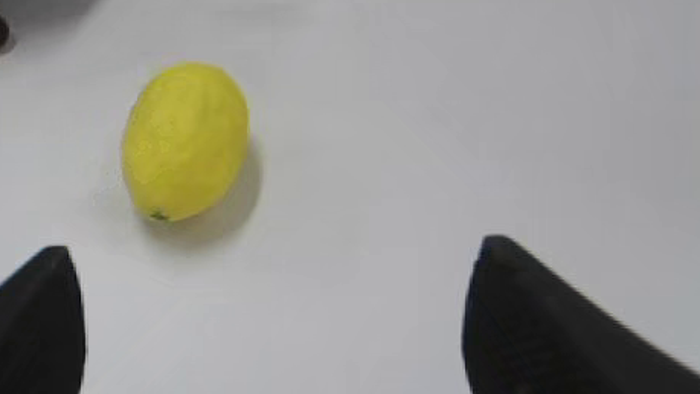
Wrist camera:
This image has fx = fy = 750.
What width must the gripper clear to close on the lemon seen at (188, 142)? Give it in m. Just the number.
0.058
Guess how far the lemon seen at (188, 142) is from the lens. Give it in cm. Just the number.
32.6
